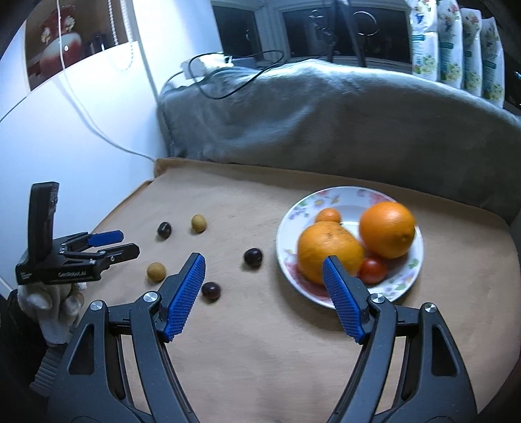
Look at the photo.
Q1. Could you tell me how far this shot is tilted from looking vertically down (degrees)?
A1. 47

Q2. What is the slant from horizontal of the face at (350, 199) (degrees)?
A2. 31

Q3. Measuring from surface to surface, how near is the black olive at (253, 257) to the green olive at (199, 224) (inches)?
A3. 3.8

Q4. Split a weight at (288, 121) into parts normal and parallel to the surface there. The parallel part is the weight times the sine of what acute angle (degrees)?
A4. 68

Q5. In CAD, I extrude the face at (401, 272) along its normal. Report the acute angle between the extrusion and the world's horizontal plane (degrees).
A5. 57

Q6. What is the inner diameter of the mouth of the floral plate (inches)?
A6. 6.6

